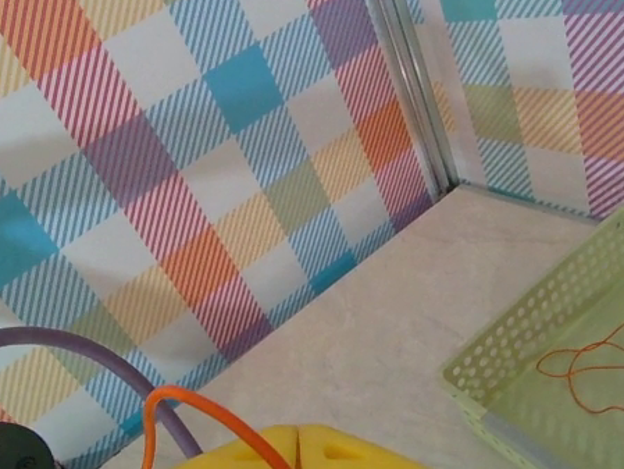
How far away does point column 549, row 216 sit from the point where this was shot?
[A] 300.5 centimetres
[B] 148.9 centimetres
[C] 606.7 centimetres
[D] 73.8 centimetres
D
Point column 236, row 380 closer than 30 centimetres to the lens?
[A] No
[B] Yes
A
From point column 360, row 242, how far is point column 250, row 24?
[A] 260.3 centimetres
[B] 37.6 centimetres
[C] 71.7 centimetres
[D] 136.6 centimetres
B
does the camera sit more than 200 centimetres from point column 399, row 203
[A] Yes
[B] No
B
